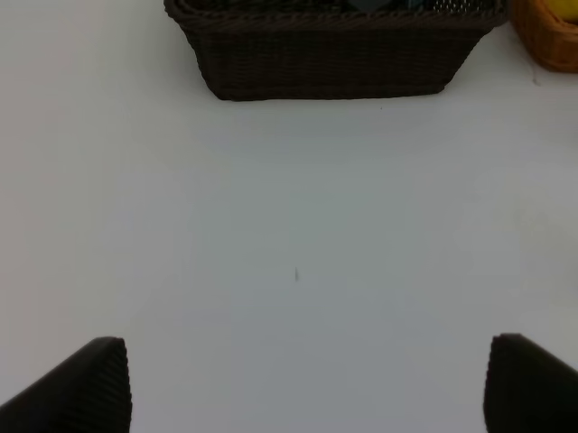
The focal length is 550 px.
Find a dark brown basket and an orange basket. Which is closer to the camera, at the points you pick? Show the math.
Dark brown basket: pixel (262, 49), depth ≈ 47.8 cm
Orange basket: pixel (551, 38), depth ≈ 54.9 cm
Comparison: 47.8 < 54.9
Closer to the camera: dark brown basket
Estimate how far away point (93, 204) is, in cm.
45.5
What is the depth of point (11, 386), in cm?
36.4
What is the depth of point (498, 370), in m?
0.116
